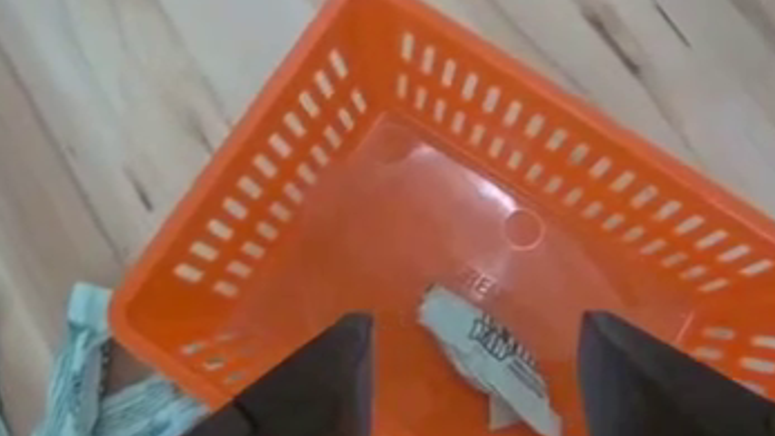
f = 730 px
What's the range from the camera to the orange tray @ (251, 211), in mm?
Answer:
202
Can you confirm the jaws are lined up with the orange tray @ (251, 211) to within 30 millimetres?
Answer:
no
